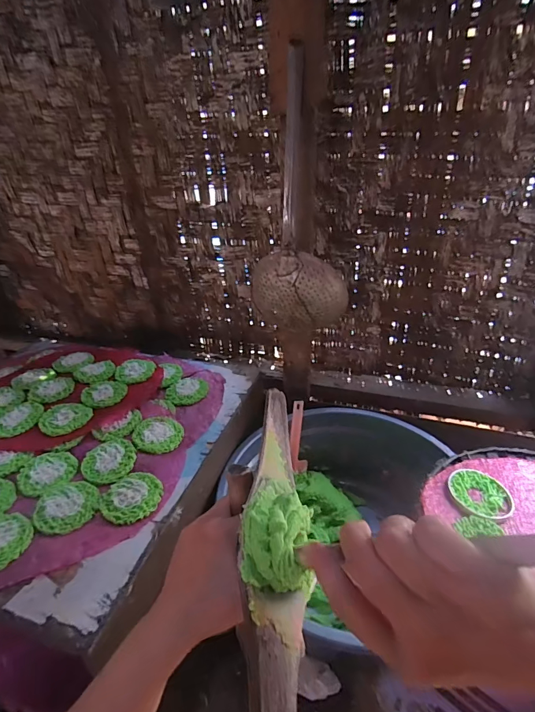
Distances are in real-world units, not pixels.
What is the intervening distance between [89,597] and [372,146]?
0.82m

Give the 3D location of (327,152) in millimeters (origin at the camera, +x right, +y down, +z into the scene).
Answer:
(115, -392, 727)

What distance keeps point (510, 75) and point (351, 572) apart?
0.78 metres

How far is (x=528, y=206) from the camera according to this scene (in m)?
0.67

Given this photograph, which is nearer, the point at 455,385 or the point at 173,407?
the point at 173,407

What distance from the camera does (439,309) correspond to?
82.3cm

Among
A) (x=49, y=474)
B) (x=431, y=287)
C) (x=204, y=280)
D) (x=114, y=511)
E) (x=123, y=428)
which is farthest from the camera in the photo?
(x=204, y=280)

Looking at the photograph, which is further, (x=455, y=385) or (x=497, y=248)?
(x=455, y=385)

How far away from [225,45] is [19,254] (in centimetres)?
77.7

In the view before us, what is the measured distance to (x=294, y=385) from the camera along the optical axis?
863 millimetres

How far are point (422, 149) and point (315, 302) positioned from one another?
0.34 m

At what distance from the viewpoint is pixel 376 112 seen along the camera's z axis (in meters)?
0.68

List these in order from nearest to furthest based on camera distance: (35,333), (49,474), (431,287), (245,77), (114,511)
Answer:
(114,511) < (49,474) < (245,77) < (431,287) < (35,333)

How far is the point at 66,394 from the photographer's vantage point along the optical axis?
70.7cm

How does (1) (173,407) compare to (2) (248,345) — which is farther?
(2) (248,345)

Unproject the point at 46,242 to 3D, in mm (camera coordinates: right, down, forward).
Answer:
(-593, -305, 1016)

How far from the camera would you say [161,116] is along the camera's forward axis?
766 mm

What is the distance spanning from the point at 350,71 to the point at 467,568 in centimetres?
77.3

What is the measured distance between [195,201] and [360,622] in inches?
32.55

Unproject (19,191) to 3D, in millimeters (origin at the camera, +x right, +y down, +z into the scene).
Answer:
(-625, -415, 955)

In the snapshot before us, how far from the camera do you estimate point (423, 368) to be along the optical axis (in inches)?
35.17

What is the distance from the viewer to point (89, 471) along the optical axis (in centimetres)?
56.1

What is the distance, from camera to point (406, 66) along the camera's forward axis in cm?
63.9
